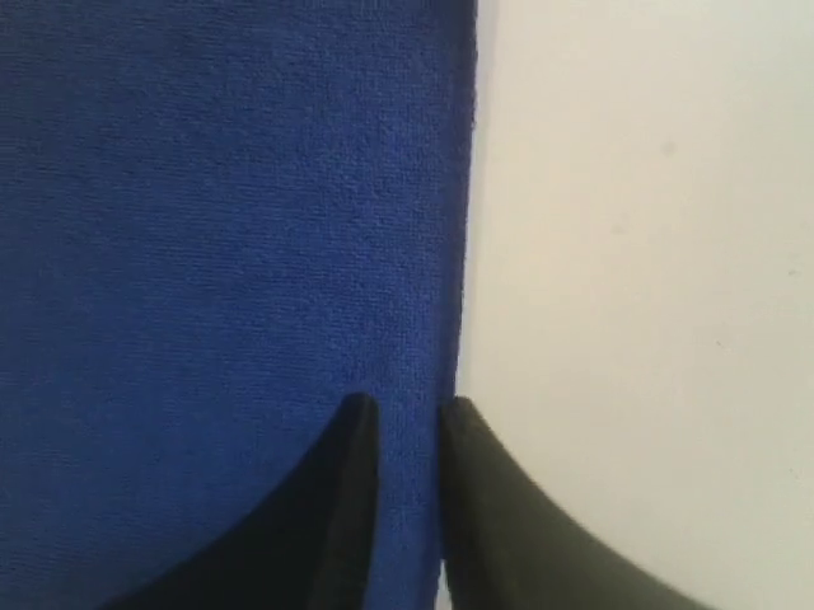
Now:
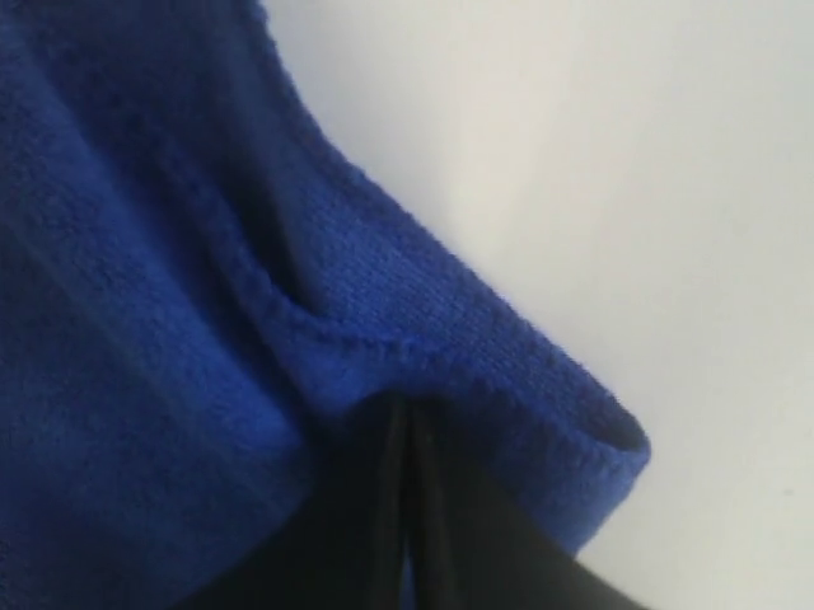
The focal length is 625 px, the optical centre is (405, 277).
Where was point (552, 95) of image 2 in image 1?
out of view
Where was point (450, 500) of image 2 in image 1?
on the gripper
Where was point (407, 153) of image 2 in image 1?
out of view
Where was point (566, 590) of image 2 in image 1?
on the gripper
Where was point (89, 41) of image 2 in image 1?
out of view
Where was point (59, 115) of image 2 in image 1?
out of view
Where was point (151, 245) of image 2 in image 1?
out of view
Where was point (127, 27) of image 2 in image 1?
out of view
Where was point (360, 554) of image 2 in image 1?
on the gripper
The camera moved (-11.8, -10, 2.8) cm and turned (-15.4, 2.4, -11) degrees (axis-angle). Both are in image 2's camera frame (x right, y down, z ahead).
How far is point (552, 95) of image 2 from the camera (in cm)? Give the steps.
Same point in image 1: out of view, so can't triangulate
Depth by eye ≈ 10.1 cm
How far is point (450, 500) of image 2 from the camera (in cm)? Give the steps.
Same point in image 1: it moves with the camera, so can't triangulate
Depth by eye ≈ 8.1 cm
